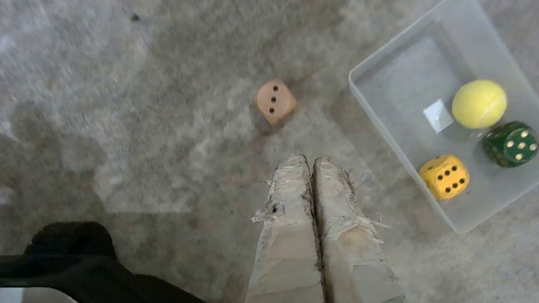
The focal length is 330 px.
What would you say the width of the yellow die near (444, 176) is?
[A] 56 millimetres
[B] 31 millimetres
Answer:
A
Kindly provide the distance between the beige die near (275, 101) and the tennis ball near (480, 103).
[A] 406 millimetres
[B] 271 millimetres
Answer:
B
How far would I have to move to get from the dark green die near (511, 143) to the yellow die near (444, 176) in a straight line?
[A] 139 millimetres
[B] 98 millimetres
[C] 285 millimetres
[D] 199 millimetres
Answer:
B
